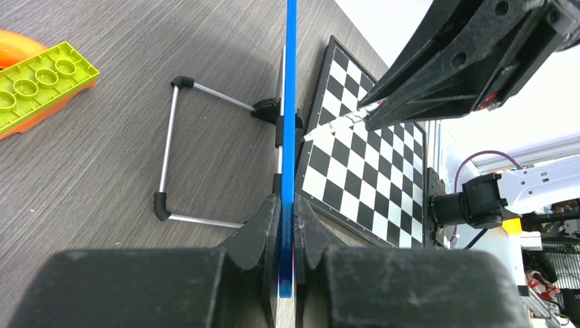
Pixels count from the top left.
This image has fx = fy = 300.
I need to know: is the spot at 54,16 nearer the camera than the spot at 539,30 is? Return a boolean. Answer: false
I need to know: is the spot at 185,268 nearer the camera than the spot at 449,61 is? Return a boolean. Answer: true
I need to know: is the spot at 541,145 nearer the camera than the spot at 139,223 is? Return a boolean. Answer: false
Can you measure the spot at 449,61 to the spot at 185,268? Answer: roughly 198 millimeters
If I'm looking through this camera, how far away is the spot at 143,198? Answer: roughly 265 millimeters
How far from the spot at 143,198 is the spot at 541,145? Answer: roughly 972 millimeters
